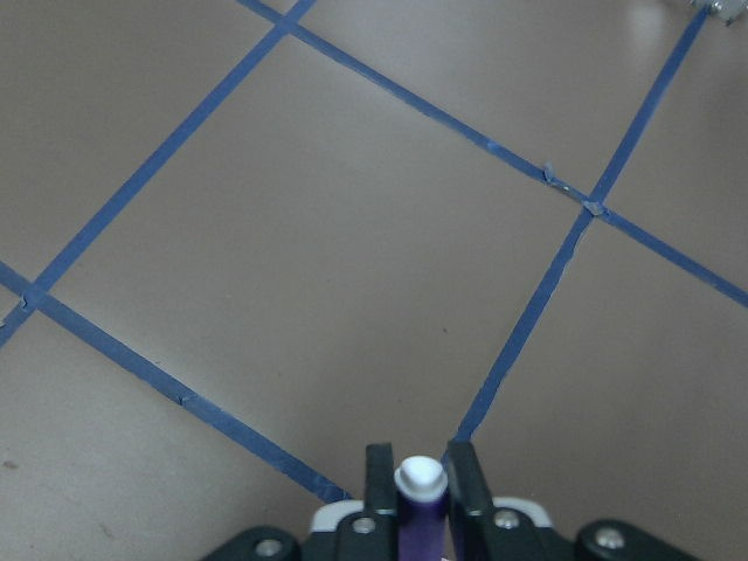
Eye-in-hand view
Question: Please state the horizontal and vertical adjustment that aligns the gripper's axis with the purple pen at x=418, y=476.
Answer: 0.00 m left, 0.01 m up

